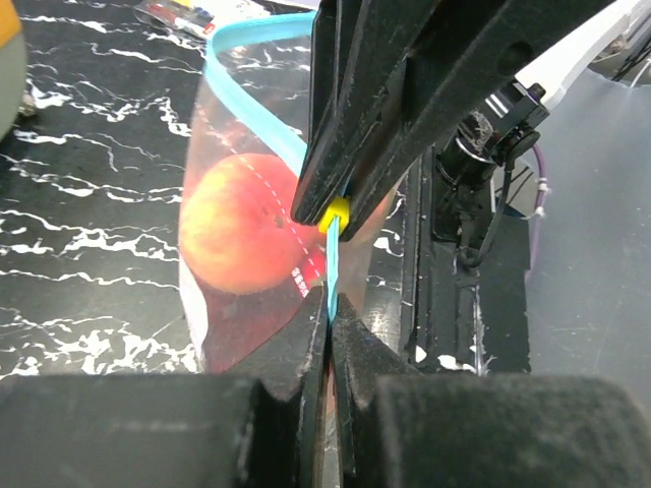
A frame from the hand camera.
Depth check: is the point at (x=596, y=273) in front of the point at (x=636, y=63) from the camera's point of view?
Yes
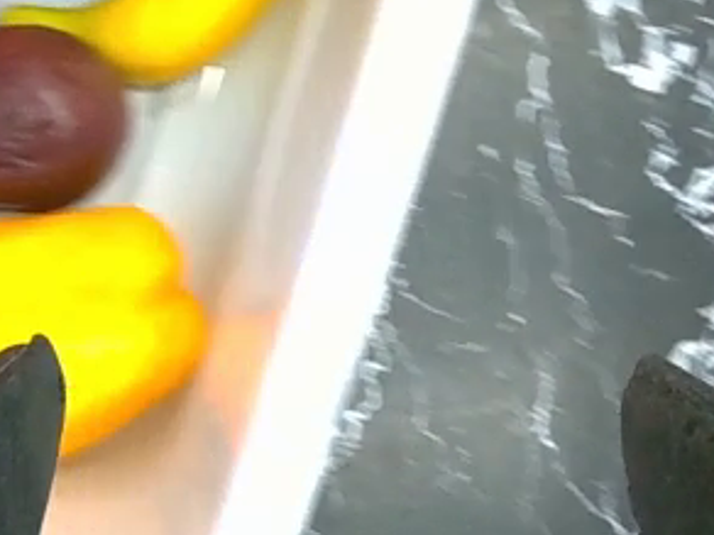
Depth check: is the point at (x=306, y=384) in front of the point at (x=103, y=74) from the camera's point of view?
Yes
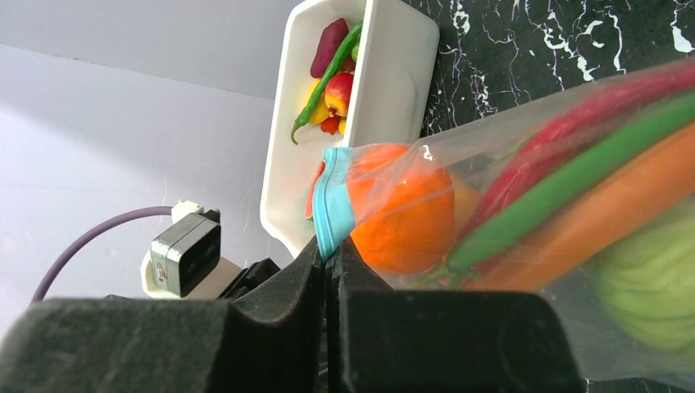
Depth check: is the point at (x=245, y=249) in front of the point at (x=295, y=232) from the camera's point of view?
No
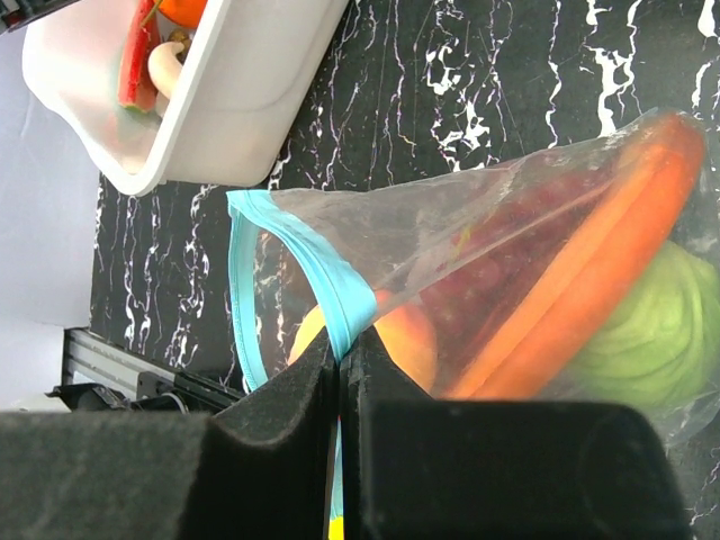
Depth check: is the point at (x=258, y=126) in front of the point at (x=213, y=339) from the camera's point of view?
Yes
